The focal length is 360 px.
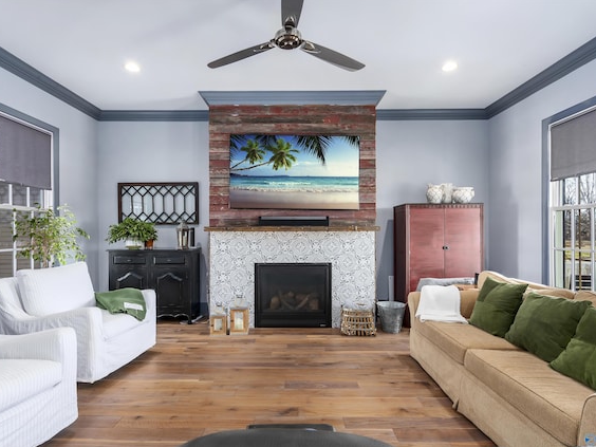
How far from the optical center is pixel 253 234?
4.35 m

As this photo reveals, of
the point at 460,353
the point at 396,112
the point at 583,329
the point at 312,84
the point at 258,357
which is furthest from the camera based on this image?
the point at 396,112

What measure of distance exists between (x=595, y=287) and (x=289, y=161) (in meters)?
3.28

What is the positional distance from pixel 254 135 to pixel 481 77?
2.57 m

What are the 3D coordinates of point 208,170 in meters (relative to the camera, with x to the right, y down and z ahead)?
(-1.20, -0.71, 4.83)

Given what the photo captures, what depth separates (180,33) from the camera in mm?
2944

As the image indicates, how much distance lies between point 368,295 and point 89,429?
307cm

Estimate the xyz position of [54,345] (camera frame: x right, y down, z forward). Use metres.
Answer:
(-1.40, 0.70, 2.06)

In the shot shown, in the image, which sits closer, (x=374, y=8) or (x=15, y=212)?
(x=374, y=8)

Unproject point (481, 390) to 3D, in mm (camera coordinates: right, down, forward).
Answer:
(1055, 963, 2121)

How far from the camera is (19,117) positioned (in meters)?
3.47

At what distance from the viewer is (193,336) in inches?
157

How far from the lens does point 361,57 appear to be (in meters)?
3.40

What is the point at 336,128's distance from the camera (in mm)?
4425

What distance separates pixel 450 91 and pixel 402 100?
564 mm

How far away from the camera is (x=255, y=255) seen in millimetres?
4345

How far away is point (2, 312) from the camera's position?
2.59 metres

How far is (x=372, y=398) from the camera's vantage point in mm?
2511

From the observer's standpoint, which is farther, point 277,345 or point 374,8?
point 277,345

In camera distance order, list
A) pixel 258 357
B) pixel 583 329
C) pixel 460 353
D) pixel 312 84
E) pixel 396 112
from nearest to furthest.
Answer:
1. pixel 583 329
2. pixel 460 353
3. pixel 258 357
4. pixel 312 84
5. pixel 396 112

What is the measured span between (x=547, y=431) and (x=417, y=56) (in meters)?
3.04

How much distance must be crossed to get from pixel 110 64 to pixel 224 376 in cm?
309

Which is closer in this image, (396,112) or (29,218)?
(29,218)
